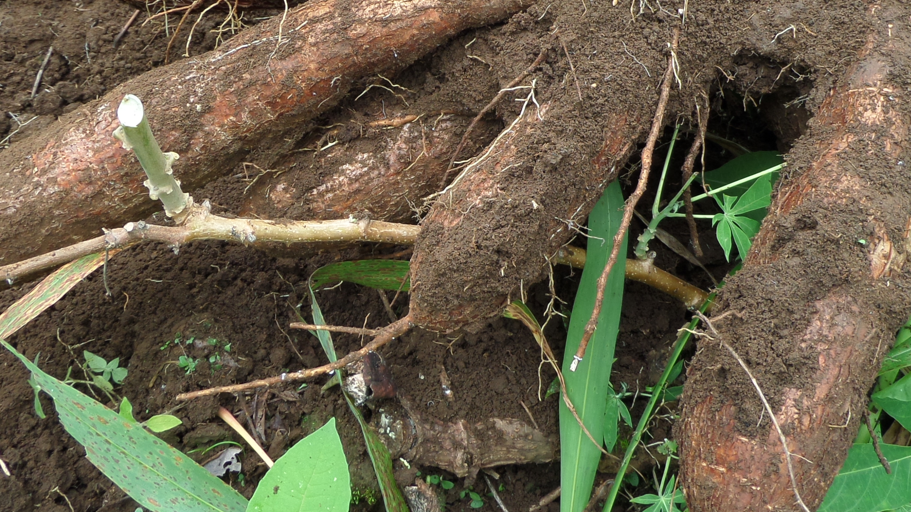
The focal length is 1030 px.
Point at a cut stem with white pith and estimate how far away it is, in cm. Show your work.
Position in the image: (151, 157)
Edge pixels: (121, 100), (182, 217)
Apparent size = sqrt((182 - 121)^2 + (217 - 100)^2) = 132 px
Physical size ≈ 4.3 cm
Distance from the camera = focal length * physical size / apparent size = 1030 * 4.3 / 132 = 33.6 cm
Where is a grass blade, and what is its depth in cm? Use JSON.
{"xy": [588, 392], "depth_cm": 40.9}
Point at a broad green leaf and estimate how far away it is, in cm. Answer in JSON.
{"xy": [300, 507], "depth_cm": 33.4}
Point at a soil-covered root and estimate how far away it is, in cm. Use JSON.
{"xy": [203, 117], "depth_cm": 42.1}
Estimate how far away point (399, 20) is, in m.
0.427
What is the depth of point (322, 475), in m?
0.336
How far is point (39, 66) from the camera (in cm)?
50.9
